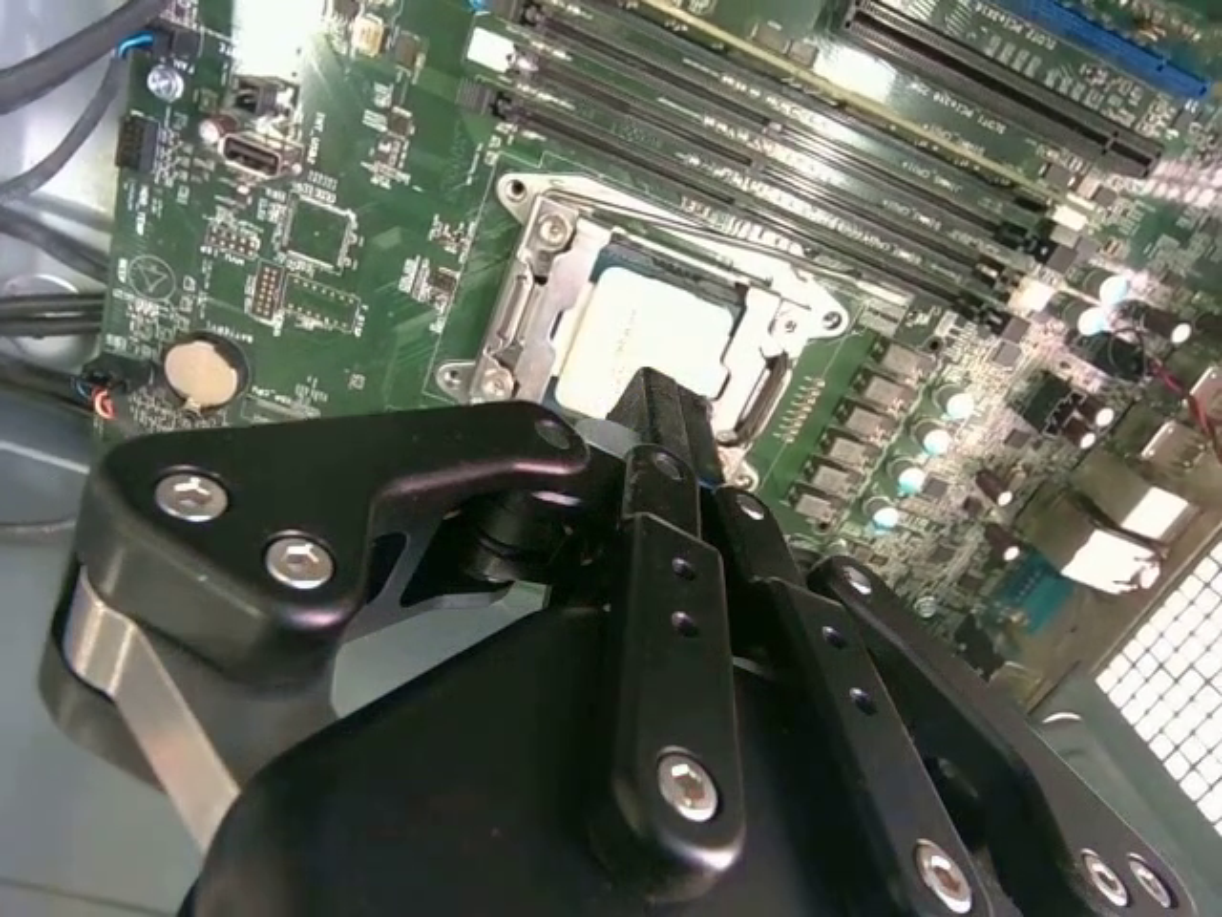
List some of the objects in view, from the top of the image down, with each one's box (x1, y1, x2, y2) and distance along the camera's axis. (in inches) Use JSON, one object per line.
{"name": "green motherboard", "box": [103, 0, 1222, 672], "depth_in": 8.3}
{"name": "black cable", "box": [0, 206, 109, 283], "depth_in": 8.5}
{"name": "black cable", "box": [0, 292, 105, 321], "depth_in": 8.7}
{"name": "black cable", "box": [0, 300, 103, 323], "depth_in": 8.6}
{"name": "black cable", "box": [0, 315, 101, 338], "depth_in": 8.8}

